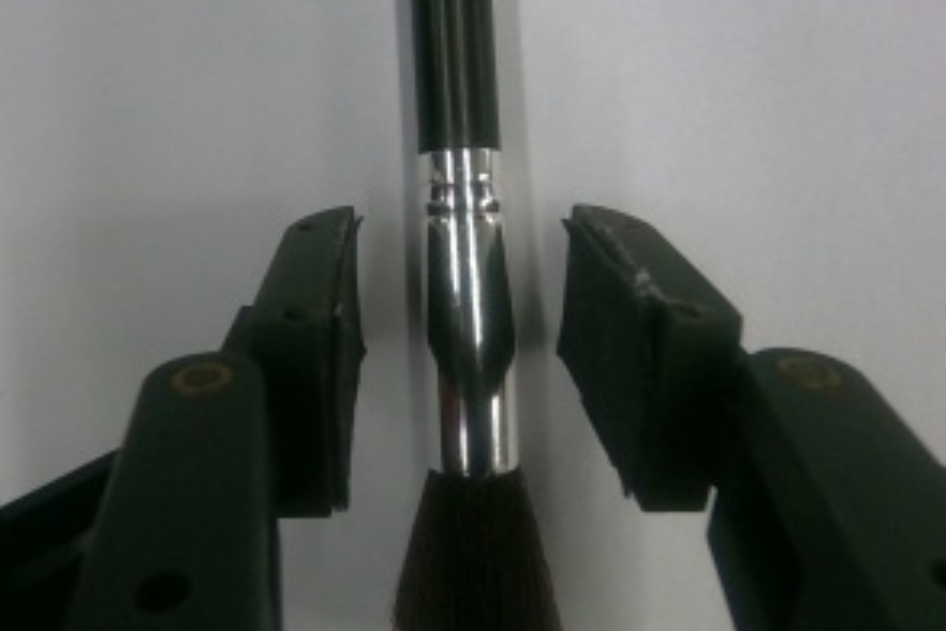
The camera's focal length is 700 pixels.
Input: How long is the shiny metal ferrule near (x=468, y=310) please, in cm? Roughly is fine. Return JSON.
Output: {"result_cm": 4}
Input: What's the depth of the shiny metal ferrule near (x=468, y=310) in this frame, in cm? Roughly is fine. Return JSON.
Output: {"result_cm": 9}
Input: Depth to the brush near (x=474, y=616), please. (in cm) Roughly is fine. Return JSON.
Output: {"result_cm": 9}
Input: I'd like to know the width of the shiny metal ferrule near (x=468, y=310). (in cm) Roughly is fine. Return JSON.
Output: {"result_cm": 1}
